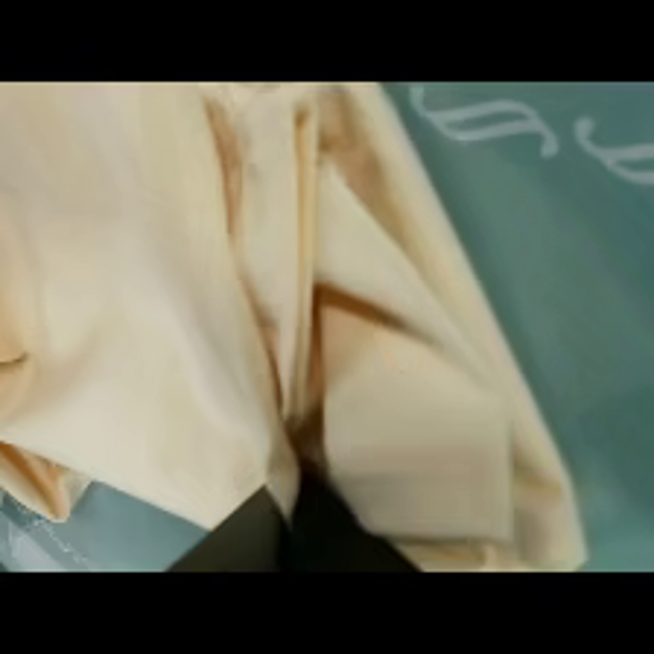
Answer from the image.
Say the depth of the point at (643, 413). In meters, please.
Looks like 0.12 meters.
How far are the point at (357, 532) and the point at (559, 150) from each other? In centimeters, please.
Looks like 9 centimeters.
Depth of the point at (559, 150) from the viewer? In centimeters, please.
Depth: 12 centimeters.
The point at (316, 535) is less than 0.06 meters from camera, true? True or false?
false
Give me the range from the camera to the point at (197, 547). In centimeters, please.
Close to 14 centimeters.
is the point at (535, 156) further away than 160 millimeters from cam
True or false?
false
